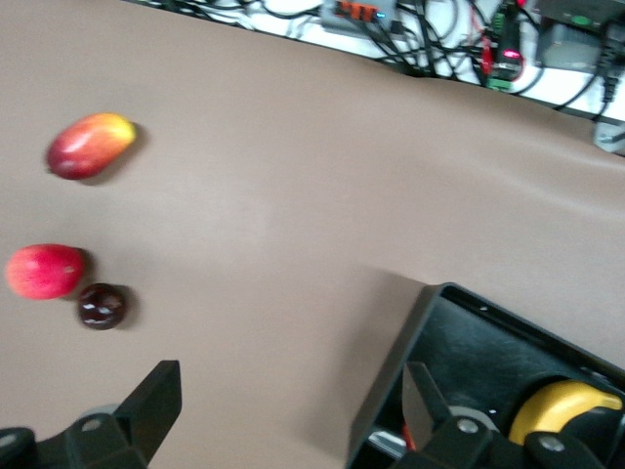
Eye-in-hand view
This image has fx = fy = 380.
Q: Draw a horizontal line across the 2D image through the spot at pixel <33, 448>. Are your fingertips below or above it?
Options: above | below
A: above
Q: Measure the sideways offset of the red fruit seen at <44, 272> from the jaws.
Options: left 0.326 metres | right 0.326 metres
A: left 0.326 metres
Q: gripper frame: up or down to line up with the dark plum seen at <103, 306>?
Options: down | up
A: down
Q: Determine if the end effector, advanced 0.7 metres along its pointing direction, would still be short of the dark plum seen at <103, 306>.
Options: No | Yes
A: No
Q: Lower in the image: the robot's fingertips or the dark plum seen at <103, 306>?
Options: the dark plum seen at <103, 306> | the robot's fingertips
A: the robot's fingertips
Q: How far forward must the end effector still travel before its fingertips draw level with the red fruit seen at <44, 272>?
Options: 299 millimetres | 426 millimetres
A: 299 millimetres
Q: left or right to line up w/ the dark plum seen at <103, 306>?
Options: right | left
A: left
